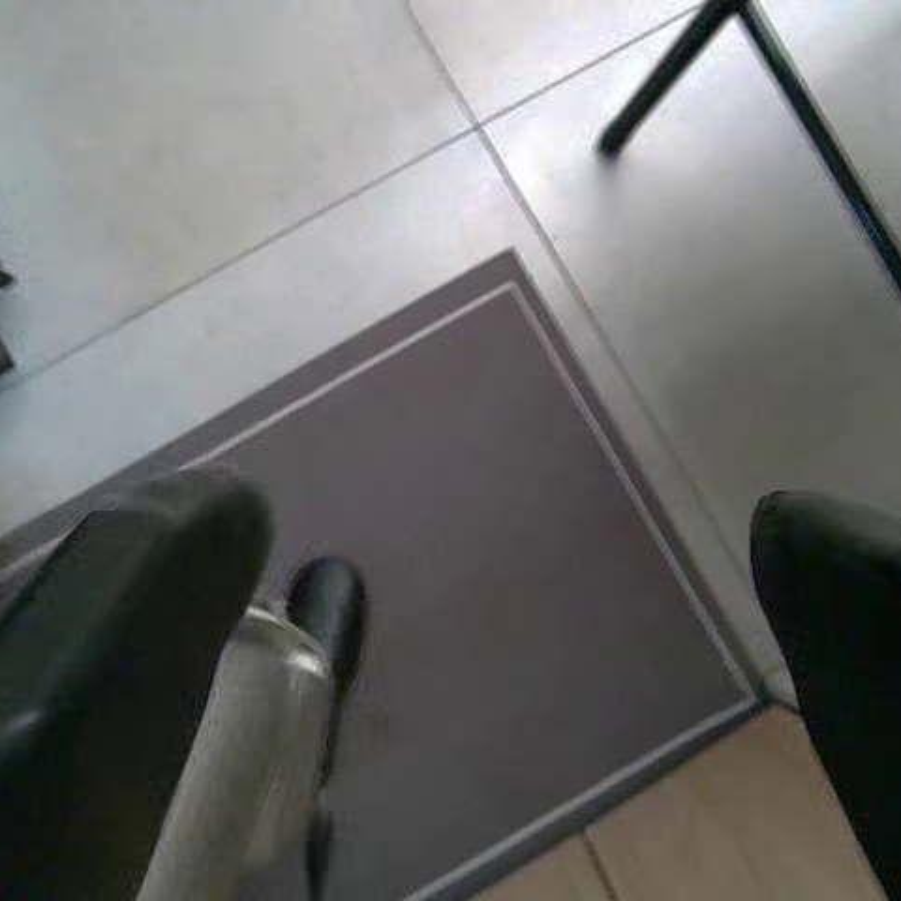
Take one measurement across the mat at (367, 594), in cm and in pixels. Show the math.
Real size ≈ 46.8 cm
Opposite edges: (253, 394), (521, 864)
Size in the image = √((521 − 253)² + (864 − 394)²) = 541 px
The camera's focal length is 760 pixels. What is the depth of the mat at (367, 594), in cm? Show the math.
Depth = focal length × real size ÷ size in the image = 760 × 46.8 ÷ 541 = 65.7 cm
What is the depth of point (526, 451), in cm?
67.0
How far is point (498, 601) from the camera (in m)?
0.67
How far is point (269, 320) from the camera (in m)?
0.67
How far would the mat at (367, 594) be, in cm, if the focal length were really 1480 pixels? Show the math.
Depth = focal length × real size ÷ size in the image = 1480 × 46.8 ÷ 541 = 128.0 cm
